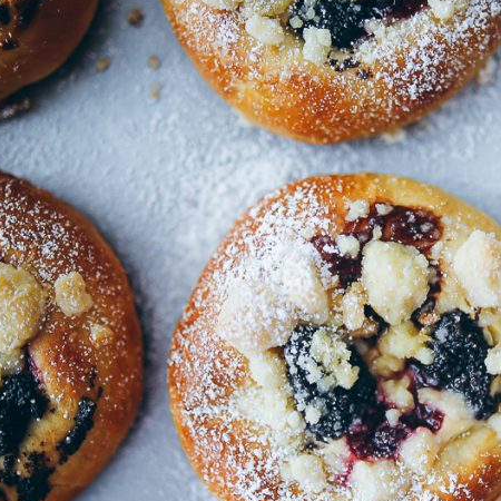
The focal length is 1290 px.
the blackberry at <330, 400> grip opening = 0.9 inches
